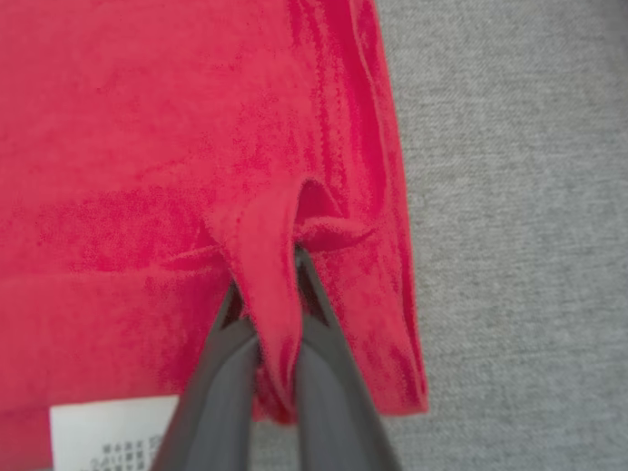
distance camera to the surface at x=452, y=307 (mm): 111
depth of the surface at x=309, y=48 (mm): 124
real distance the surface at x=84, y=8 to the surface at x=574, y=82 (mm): 143
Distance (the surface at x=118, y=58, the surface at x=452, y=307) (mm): 112
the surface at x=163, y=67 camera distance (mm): 122
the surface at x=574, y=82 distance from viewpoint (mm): 130
